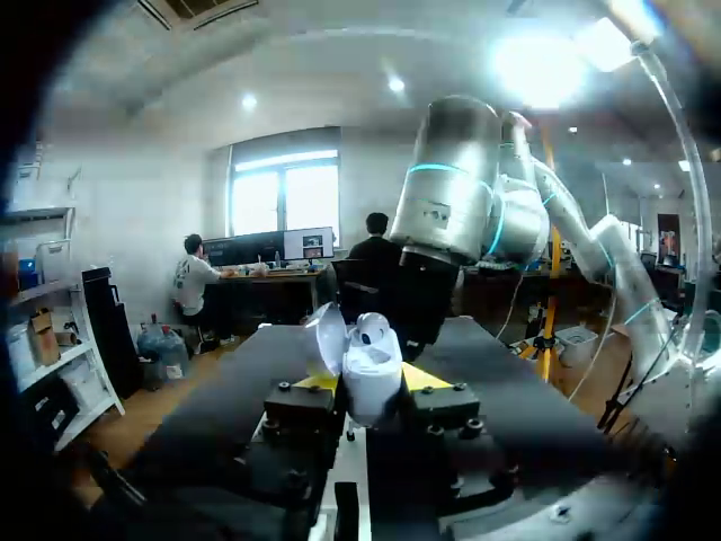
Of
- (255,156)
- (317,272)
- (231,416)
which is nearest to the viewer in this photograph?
(231,416)

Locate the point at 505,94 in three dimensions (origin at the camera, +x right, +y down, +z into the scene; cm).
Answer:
(146.1, -197.5, 169.3)

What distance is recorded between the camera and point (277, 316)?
270.7cm

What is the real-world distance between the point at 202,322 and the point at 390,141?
298.4 centimetres

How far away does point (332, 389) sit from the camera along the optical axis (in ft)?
0.27

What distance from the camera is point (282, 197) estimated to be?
9.057 feet

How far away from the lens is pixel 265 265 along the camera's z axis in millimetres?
2198

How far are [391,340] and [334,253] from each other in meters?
2.69

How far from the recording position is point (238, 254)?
246.1 centimetres

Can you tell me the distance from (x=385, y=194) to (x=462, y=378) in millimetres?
2603

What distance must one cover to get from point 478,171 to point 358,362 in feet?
0.64

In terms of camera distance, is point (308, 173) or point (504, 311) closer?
point (504, 311)

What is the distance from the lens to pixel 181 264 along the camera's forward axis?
1783mm

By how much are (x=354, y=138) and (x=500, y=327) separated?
2.62 meters

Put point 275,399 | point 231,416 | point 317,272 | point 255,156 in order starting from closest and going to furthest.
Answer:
point 275,399 → point 231,416 → point 317,272 → point 255,156

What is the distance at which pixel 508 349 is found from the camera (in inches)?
18.66

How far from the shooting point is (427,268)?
212mm

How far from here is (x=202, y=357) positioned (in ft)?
5.81

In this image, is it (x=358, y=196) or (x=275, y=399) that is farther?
(x=358, y=196)

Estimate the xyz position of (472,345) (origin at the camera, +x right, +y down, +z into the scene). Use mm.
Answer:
(248, 171, 526)

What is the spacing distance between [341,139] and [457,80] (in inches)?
62.45

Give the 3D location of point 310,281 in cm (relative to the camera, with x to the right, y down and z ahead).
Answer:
(-54.3, 5.0, 208.1)

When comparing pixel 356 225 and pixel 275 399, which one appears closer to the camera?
pixel 275 399
